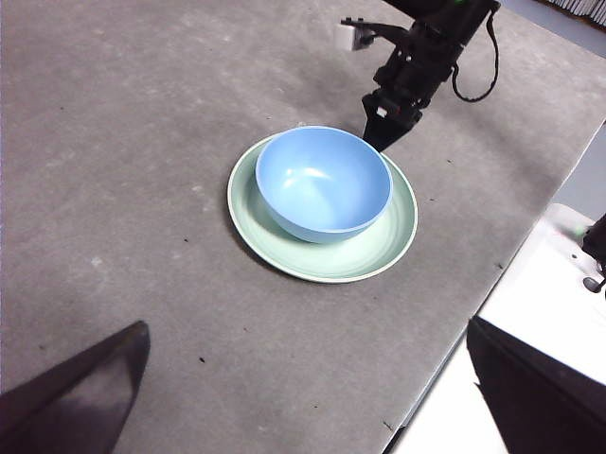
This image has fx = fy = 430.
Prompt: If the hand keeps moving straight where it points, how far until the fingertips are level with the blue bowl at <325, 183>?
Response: 36.5 cm ahead.

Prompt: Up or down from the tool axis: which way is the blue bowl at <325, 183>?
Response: You'd move down.

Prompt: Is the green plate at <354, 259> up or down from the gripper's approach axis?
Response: Shift down.

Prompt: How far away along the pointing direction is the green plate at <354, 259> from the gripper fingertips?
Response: 29.0 cm.

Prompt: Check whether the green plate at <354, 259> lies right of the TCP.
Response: Yes

